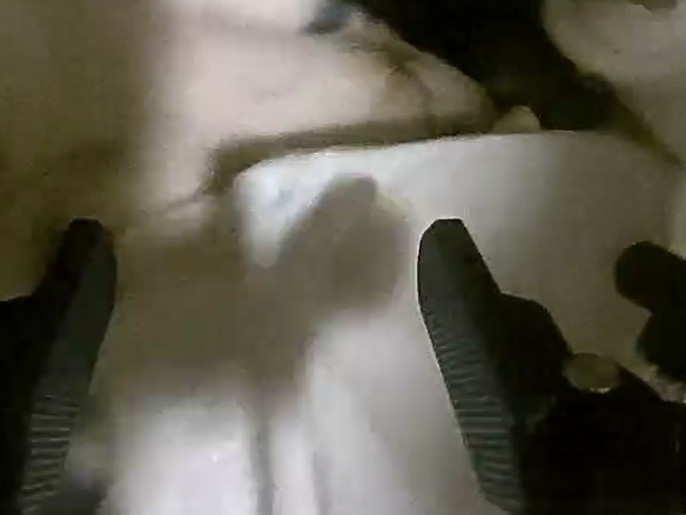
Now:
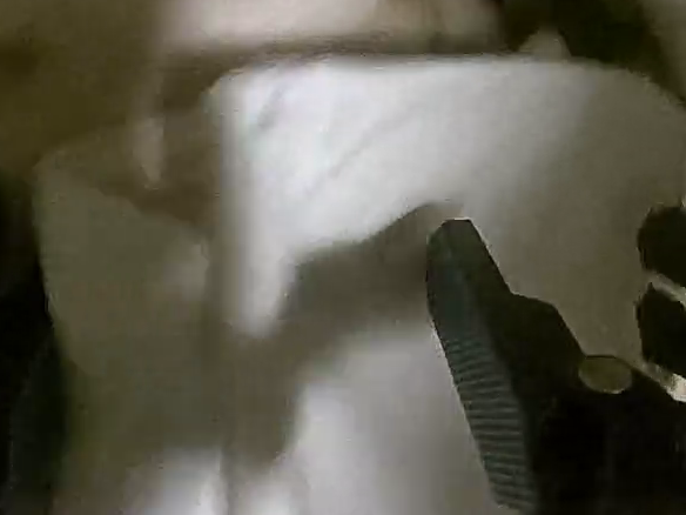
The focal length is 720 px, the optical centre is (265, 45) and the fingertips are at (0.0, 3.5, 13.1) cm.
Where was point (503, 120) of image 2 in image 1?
[485, 185]
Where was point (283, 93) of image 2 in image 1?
[297, 176]
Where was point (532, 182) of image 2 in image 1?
[515, 232]
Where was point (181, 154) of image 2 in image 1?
[215, 230]
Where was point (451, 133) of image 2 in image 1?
[442, 197]
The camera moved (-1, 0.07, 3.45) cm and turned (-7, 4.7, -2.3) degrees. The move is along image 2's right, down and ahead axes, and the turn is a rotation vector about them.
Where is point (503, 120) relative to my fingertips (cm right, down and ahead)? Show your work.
Match in image 1: (485, 185)
Lens distortion: small
With the camera's turn undone = (485, 185) rotated by (7, -4.7, 2.3) degrees = (415, 101)
Shift in x = 415 - 503 = -88 px
Pixels from centre = 415 - 265 = 150 px
Depth = (focal length × move right - pixels from centre × move ahead) / shift = (720 × (-1) - 150 × 3.45) / (-88) = (-720 - 517.5) / (-88) = -1237.5 / (-88) = 14.1 cm
Right of the camera ≈ 4.9 cm
Down from the camera ≈ 1.5 cm
Offset = (right, down, depth) - fingertips = (4.9, 1.5, 14.1) - (0.0, 3.5, 13.1) = (4.9, -2.0, 1.0) cm
Would the fingertips close on that exact spot? maybe
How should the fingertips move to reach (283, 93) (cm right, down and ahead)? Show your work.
Match in image 1: (297, 176)
Lens distortion: small
With the camera's turn undone = (297, 176) rotated by (7, -4.7, 2.3) degrees = (234, 87)
Shift in x = 234 - 283 = -49 px
Pixels from centre = 234 - 265 = -31 px
Depth = (focal length × move right - pixels from centre × move ahead) / shift = (720 × (-1) - (-31) × 3.45) / (-49) = (-720 - (-106.95)) / (-49) = -613.05 / (-49) = 12.5 cm
Right of the camera = (x - centre x) × depth / focal length = (283 - 265) × 12.5 / 720 = 0.3 cm
Down from the camera = (y - centre y) × depth / focal length = (93 - 45) × 12.5 / 720 = 0.8 cm
Offset = (right, down, depth) - fingertips = (0.3, 0.8, 12.5) - (0.0, 3.5, 13.1) = (0.3, -2.7, -0.6) cm
Would the fingertips close on that exact spot? no
